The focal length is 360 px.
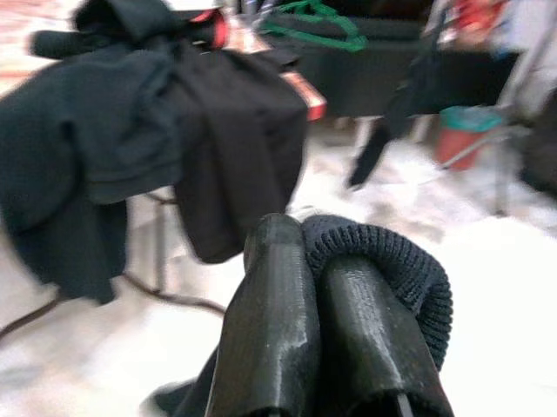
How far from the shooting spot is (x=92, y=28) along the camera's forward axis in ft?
1.32

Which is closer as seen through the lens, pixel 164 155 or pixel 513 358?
pixel 164 155

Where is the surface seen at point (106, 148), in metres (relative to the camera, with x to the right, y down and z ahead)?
(-0.162, -0.055, 0.324)

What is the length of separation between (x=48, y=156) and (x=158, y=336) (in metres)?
0.73

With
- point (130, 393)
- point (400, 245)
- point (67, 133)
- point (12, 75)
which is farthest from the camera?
point (130, 393)

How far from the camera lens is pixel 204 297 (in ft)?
3.46

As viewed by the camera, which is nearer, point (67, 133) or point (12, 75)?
point (67, 133)

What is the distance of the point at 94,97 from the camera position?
1.085ft

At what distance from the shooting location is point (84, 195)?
364 millimetres

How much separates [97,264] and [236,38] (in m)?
0.46

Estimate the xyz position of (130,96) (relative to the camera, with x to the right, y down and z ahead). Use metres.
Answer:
(-0.145, -0.108, 0.337)

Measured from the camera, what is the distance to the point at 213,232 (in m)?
0.46

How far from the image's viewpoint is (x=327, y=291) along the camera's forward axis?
6.6 cm

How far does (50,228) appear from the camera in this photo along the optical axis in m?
0.38

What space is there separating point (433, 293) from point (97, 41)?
0.46 metres

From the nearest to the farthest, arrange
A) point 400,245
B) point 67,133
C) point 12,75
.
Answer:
1. point 400,245
2. point 67,133
3. point 12,75

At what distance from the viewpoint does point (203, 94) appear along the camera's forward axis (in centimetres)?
38.5

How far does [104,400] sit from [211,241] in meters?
0.62

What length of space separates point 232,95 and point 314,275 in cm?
35.6

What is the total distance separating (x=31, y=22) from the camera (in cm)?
59.4

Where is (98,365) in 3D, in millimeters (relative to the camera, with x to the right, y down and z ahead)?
(-452, 388, 866)

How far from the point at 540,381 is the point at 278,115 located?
1.05 m
